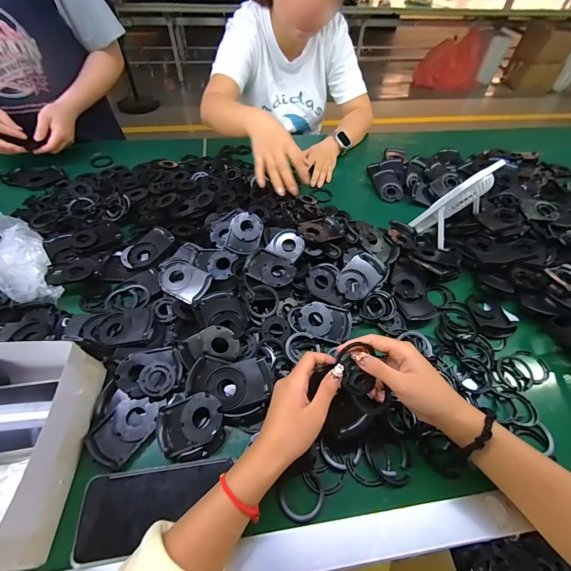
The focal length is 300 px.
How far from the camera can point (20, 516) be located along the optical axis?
0.27 metres

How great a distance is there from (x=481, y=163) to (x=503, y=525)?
0.73 metres

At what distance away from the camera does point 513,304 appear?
506mm

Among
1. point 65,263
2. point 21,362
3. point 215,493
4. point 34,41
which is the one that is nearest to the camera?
point 215,493

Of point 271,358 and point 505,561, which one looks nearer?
point 271,358

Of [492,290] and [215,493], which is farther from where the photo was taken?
[492,290]

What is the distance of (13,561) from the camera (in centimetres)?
26.0

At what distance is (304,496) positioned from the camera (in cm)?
34.2

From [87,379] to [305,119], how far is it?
2.903ft

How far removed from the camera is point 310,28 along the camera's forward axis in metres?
0.71

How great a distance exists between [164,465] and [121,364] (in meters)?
0.14

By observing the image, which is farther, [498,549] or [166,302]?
[498,549]

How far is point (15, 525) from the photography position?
10.25 inches

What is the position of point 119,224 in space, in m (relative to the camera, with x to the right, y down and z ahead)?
(-0.322, -0.118, 0.584)

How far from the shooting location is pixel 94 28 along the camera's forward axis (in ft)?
2.29

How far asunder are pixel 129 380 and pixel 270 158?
1.340 feet

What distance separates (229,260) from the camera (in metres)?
0.51

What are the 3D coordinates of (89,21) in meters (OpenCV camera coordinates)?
(-0.447, -0.604, 0.687)

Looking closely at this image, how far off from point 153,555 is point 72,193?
26.02 inches

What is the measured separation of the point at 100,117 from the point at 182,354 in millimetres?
755

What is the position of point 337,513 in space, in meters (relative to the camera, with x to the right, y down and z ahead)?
(0.057, 0.251, 0.330)

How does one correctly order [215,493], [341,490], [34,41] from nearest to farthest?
[215,493] < [341,490] < [34,41]

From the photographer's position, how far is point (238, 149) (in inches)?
31.88
